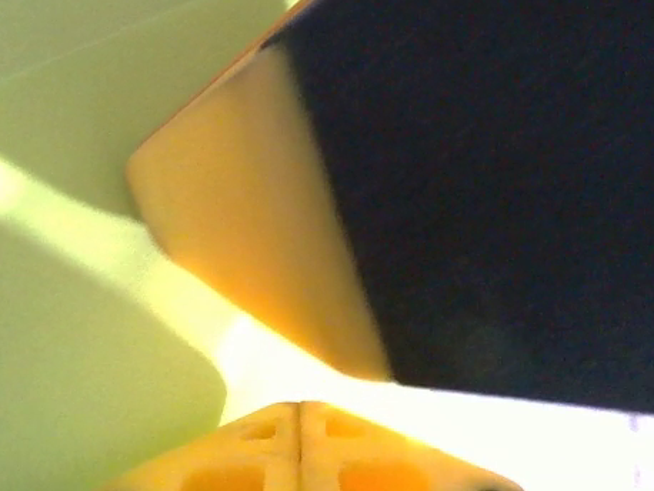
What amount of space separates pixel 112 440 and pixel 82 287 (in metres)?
0.023

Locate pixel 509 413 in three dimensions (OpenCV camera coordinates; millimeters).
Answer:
(50, 46, 159)

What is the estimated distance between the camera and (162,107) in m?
0.077

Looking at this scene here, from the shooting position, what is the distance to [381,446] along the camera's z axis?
7.6 cm

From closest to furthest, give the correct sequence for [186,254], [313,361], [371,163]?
[371,163], [186,254], [313,361]

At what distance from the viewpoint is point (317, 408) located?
3.45 inches

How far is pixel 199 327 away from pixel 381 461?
0.109 feet

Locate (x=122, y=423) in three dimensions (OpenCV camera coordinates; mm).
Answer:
(-29, 25, 80)

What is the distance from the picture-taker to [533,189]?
0.143 feet

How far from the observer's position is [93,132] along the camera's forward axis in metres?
0.071

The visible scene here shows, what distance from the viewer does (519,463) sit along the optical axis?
16.7 cm

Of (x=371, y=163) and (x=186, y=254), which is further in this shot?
(x=186, y=254)

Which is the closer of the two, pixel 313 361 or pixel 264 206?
pixel 264 206

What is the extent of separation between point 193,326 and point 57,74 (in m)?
0.041

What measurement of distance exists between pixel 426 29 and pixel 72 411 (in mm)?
66

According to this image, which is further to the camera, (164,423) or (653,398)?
(164,423)

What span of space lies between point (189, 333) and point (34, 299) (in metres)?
0.024

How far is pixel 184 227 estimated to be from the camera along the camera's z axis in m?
0.066

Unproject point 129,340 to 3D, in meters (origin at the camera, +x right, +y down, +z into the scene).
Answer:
(-0.028, 0.013, 0.079)

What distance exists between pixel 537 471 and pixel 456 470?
12.4 centimetres

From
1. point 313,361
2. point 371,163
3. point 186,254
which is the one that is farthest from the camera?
point 313,361

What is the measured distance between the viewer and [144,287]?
0.079m

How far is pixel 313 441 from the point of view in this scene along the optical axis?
0.253 feet
